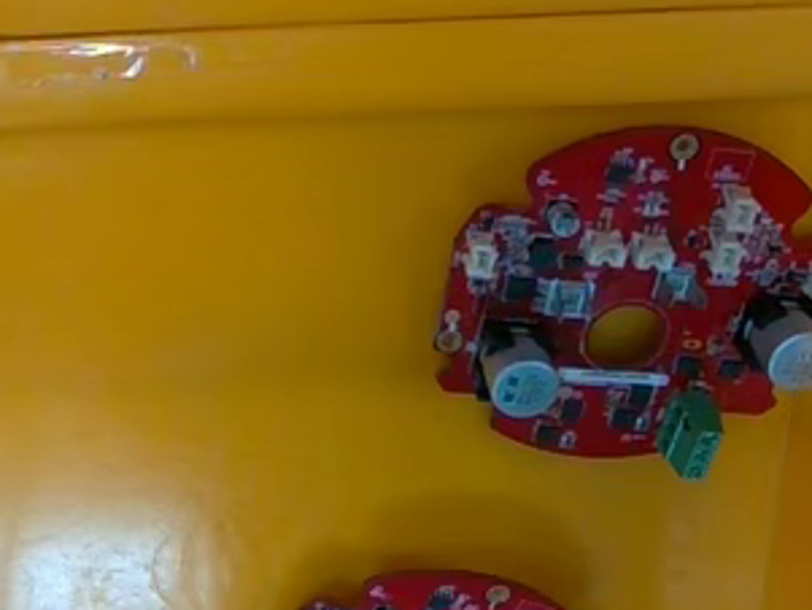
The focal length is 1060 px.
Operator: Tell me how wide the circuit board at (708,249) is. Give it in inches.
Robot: 3.4 in
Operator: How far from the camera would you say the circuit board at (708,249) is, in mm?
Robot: 240 mm
